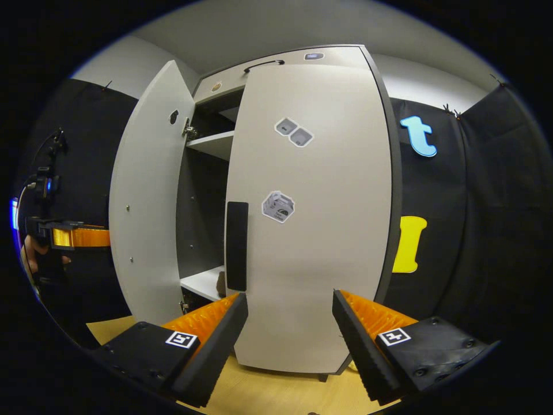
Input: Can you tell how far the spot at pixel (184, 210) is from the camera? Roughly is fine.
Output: Roughly 49 centimeters
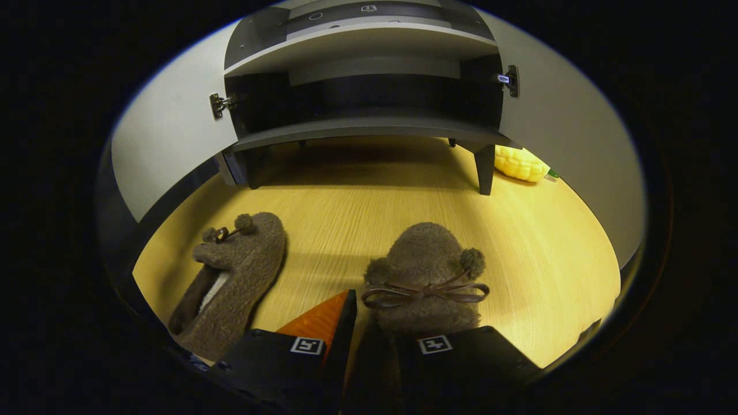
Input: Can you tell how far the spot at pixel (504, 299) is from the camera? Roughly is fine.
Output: Roughly 13 centimeters
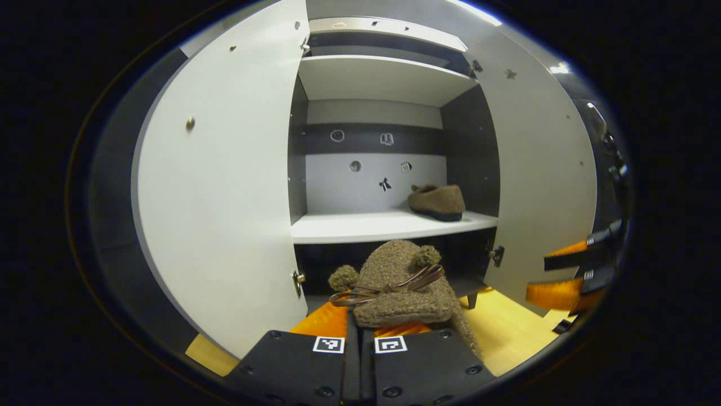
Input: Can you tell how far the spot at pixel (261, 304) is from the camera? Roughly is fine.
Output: Roughly 15 centimeters
